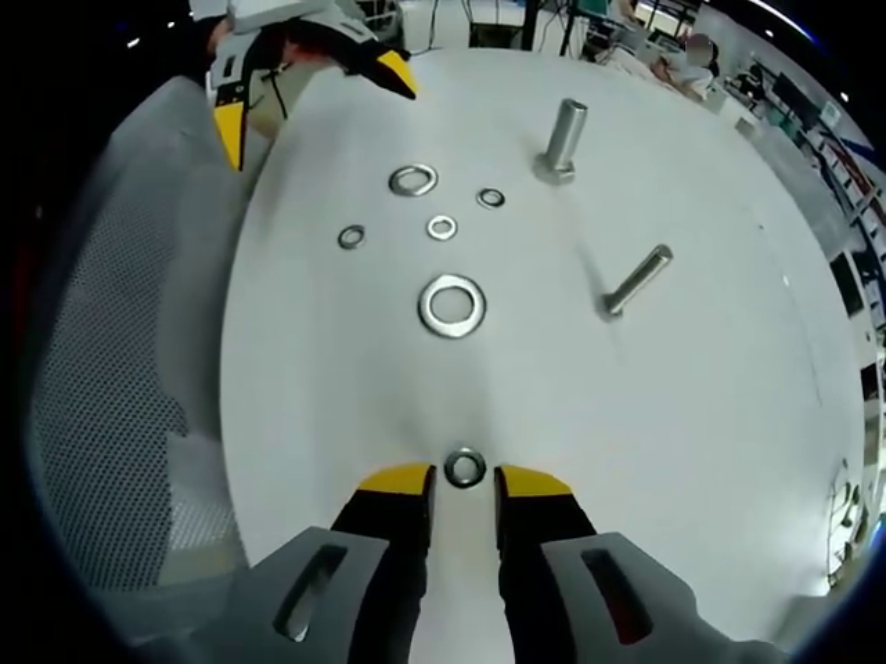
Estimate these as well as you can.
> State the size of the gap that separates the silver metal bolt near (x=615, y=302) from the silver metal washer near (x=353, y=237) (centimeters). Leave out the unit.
14.5
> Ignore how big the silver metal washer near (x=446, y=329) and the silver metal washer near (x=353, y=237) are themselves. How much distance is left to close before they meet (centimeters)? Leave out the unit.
5.3
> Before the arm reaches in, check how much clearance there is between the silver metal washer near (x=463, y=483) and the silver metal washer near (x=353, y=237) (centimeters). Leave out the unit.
12.7
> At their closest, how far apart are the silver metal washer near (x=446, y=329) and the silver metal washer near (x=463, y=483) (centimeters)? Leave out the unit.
5.3
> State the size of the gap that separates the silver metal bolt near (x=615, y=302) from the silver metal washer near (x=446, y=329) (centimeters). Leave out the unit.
6.7
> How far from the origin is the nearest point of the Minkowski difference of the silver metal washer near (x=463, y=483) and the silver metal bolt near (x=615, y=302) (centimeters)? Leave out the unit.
10.1
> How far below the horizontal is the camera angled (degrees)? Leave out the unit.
69
